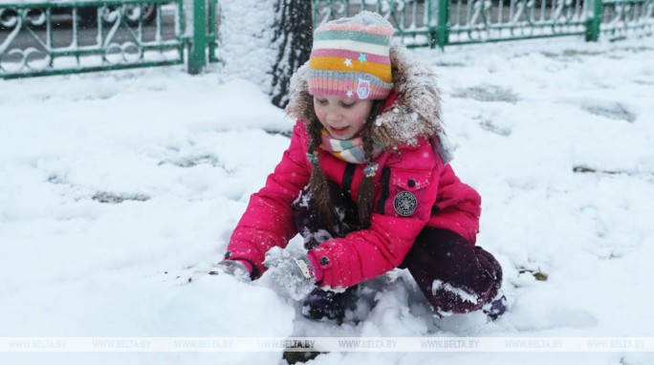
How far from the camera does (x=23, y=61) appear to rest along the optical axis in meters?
4.75

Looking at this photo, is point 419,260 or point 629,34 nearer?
point 419,260

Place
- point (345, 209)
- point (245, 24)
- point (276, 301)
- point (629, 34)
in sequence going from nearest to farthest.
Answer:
1. point (276, 301)
2. point (345, 209)
3. point (245, 24)
4. point (629, 34)

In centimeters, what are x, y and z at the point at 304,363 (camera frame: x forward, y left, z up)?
(176, 6, -50)

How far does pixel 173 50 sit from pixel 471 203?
4.21 metres

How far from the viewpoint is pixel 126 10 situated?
5.27 m

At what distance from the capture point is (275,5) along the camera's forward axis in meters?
4.30

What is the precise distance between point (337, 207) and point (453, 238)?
367 mm

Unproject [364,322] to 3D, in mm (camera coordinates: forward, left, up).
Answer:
(1911, -114, -423)

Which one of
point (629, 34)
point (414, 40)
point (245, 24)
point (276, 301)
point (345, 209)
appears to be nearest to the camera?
point (276, 301)

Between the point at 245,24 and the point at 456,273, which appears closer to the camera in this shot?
the point at 456,273

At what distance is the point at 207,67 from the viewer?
18.1 feet

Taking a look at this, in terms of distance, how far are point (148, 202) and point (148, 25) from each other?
7.30 m

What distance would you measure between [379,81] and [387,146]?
7.8 inches

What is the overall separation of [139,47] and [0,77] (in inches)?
42.1

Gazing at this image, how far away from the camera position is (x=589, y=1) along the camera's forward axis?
838 cm

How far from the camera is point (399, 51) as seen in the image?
6.31 ft

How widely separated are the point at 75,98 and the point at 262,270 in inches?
127

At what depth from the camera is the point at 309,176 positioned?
214 cm

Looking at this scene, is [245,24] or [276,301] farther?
[245,24]

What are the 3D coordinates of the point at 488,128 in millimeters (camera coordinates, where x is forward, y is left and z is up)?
(4160, -1060, 355)

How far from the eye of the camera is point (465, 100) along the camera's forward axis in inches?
191

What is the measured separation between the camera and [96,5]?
495 centimetres
